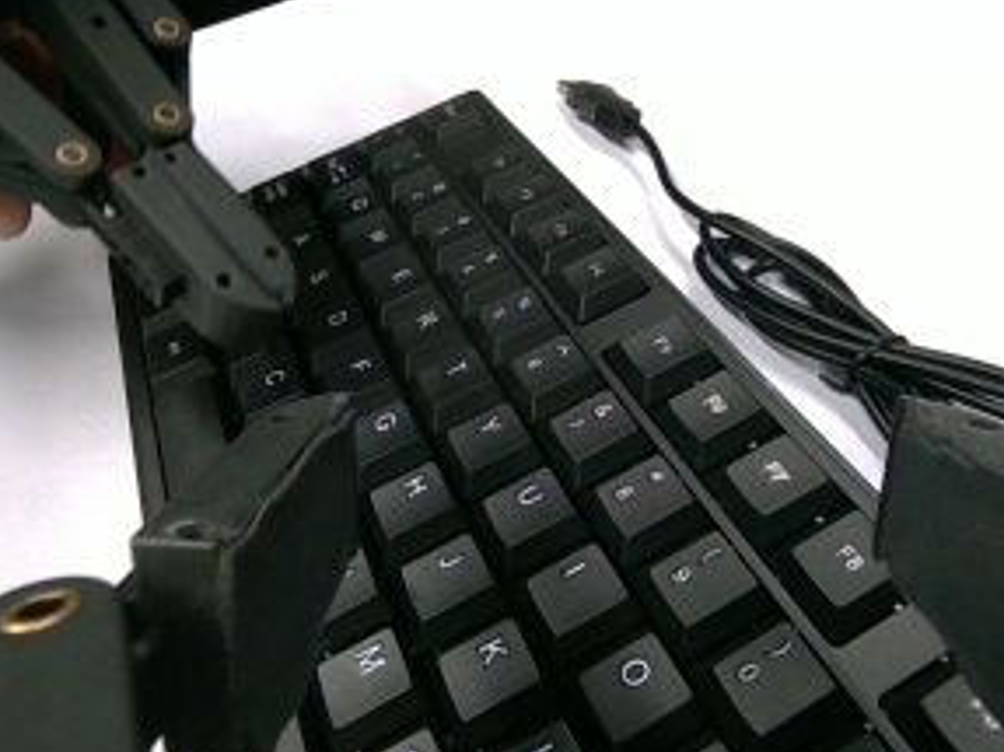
The keycap at (x=369, y=697) measures 1.5 cm across.
From the viewpoint of this photo, the keyboard at (x=620, y=631) is 12.6 cm away.
